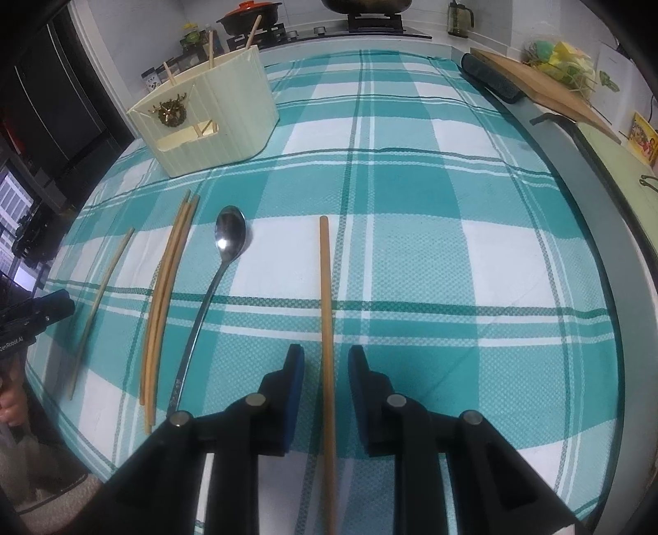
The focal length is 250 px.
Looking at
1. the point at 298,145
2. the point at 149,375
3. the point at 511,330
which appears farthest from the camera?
the point at 298,145

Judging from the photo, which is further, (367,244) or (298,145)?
(298,145)

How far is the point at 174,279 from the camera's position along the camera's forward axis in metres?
0.197

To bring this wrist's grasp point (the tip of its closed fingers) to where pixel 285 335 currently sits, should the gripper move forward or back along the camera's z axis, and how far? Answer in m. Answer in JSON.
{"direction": "forward", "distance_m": 0.031}

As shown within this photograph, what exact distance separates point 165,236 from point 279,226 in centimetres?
13.3

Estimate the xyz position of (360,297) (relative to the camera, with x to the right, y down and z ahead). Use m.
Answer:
(0.023, 0.009, 0.164)

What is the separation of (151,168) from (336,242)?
14.43 inches

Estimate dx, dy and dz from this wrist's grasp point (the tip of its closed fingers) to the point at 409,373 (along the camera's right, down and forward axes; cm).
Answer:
(4.9, 1.6, 0.7)

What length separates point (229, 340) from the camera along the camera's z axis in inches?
6.46

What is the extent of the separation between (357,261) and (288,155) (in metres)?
0.159

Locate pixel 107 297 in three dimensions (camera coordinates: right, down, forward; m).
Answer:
(-0.244, 0.015, 0.207)

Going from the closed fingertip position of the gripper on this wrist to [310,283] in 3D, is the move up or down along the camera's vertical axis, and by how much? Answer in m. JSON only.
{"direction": "up", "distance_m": 0.037}

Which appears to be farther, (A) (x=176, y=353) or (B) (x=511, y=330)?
(A) (x=176, y=353)

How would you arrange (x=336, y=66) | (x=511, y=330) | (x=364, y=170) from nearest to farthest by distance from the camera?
(x=511, y=330), (x=364, y=170), (x=336, y=66)

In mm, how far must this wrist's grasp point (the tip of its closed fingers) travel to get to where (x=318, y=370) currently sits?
24

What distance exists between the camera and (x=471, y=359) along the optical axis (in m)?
0.132

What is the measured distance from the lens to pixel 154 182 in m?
0.292

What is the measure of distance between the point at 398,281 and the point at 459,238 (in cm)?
6.4

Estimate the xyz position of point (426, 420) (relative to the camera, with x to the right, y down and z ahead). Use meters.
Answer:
(0.033, 0.044, 0.068)

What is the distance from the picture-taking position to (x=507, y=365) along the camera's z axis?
0.124 metres

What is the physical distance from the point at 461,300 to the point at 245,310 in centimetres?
14.9

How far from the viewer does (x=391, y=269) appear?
16.8 centimetres

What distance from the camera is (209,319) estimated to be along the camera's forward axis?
0.570 ft

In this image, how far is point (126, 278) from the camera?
0.695 feet

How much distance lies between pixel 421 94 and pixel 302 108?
7.52 inches

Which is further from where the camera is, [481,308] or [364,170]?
[364,170]

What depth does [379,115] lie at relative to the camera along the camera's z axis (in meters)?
0.268
